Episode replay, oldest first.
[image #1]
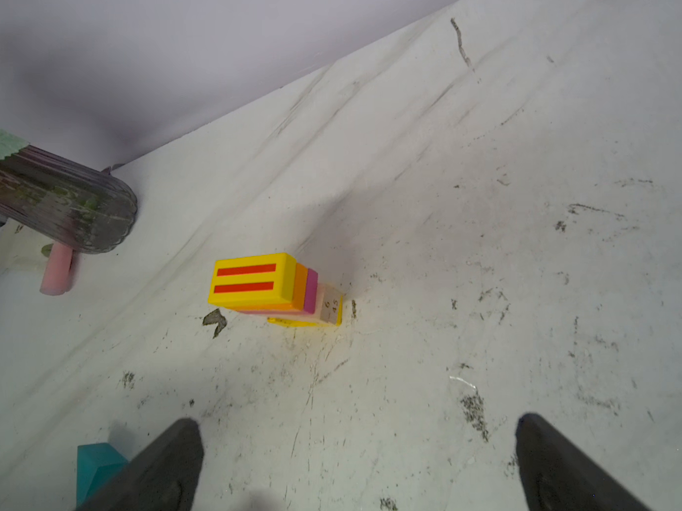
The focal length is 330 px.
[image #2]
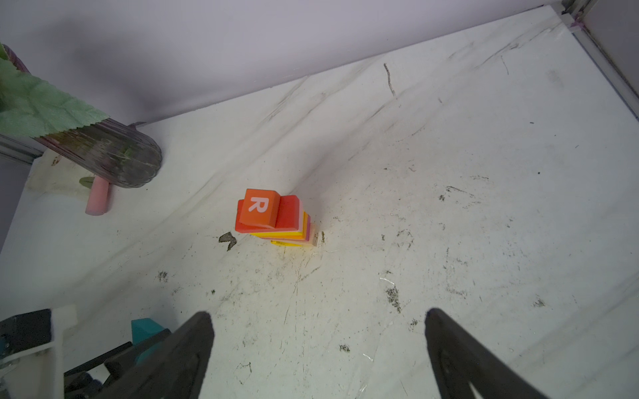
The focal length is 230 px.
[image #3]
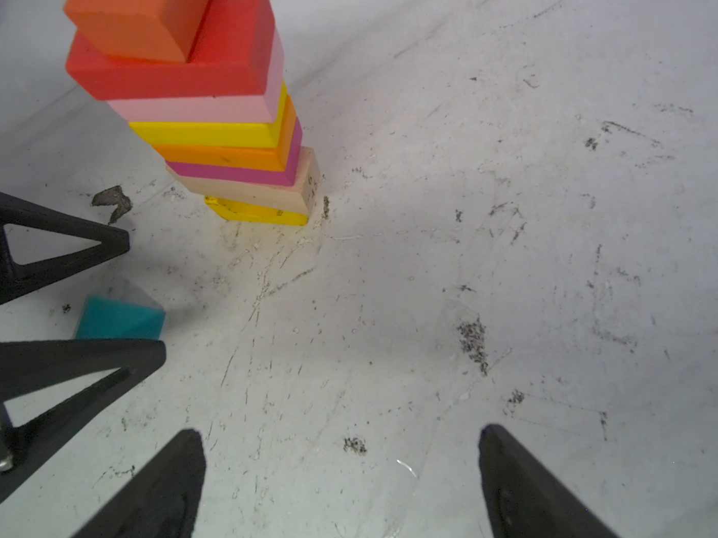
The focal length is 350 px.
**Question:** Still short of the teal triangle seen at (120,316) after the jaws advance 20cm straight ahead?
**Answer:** Nope.

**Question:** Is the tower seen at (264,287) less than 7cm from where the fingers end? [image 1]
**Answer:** Nope.

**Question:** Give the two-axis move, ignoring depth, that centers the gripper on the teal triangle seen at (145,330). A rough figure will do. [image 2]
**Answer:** Left by 23cm and down by 21cm.

